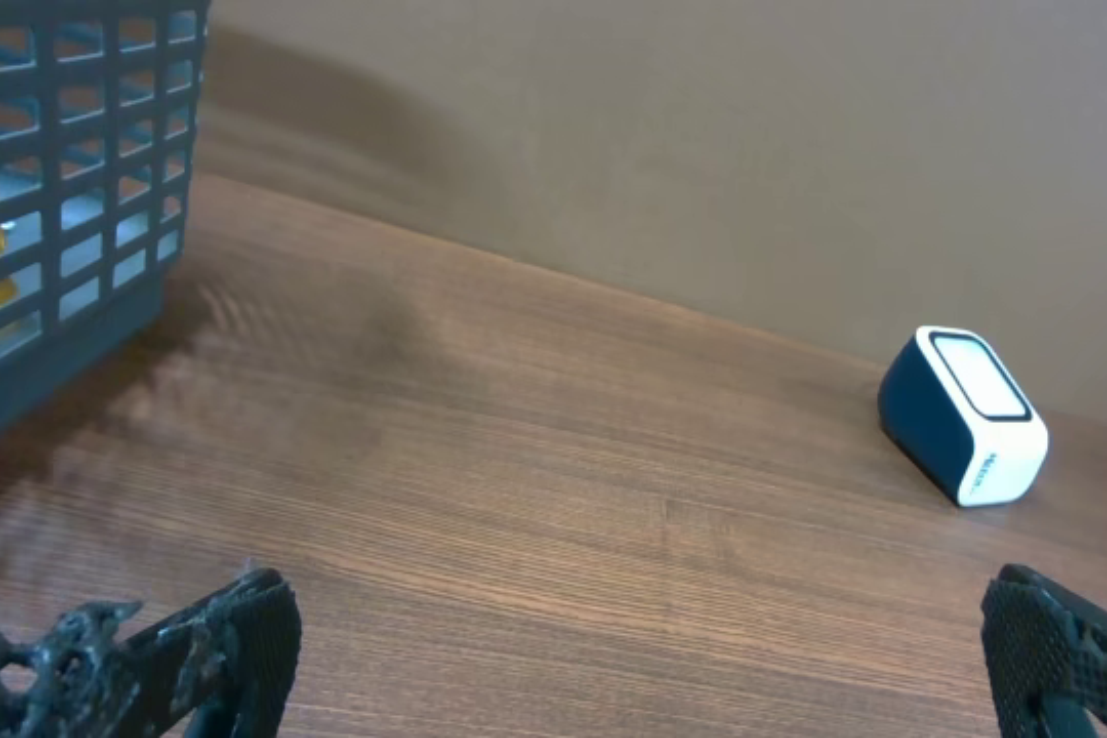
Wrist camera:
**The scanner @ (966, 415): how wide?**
It's about 0.138 m across.

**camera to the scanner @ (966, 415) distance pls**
Close to 0.471 m.

